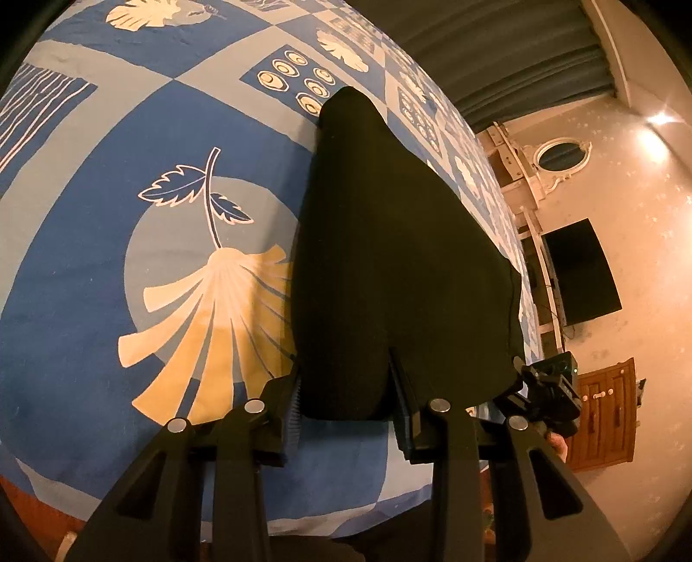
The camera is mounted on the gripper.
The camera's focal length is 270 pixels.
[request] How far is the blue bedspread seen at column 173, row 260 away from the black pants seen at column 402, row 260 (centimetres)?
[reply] 12.9
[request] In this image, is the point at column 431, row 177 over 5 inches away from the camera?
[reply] yep
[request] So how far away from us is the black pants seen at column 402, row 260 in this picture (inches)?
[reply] 6.4
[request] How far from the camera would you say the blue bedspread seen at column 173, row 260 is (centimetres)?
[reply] 9.9
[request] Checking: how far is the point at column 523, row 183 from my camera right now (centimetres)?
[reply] 188.9
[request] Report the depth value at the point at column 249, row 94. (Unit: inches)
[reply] 6.3
